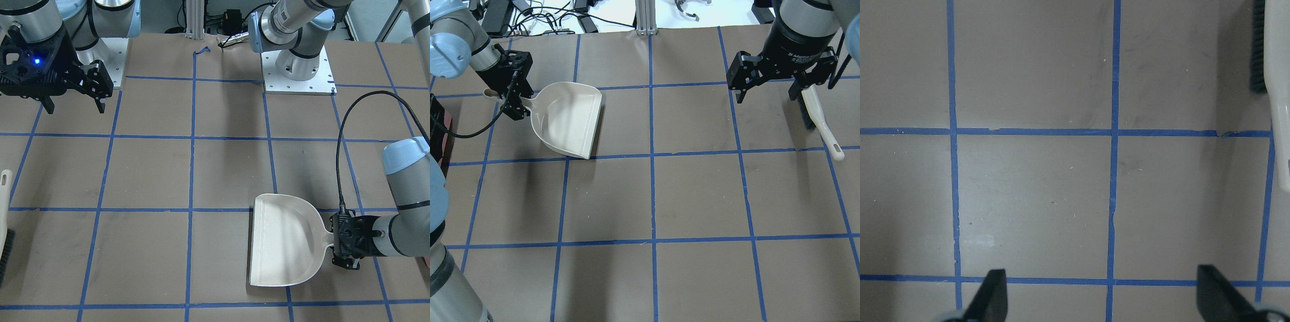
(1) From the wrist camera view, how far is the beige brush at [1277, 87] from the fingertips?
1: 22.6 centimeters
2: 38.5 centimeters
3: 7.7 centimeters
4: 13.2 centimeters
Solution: 2
